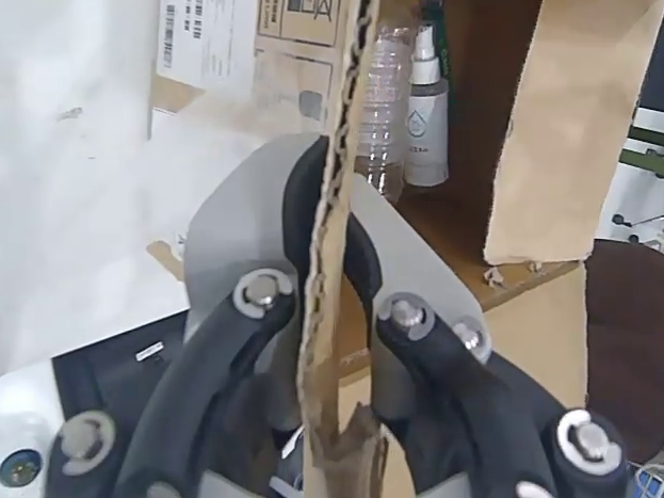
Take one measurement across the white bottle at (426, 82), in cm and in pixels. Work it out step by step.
True size ≈ 12.3 cm
Edges: (426, 23), (426, 187)
Size in the image = 187 − 23 = 164 px
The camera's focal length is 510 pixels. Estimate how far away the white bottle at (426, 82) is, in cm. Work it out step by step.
Depth = focal length × true size ÷ size in the image = 510 × 12.3 ÷ 164 = 38.2 cm
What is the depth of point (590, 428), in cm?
7.3
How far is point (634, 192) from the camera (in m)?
2.969
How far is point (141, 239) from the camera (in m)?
0.322
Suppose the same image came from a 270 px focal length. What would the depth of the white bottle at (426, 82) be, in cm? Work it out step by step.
Depth = focal length × true size ÷ size in the image = 270 × 12.3 ÷ 164 = 20.2 cm
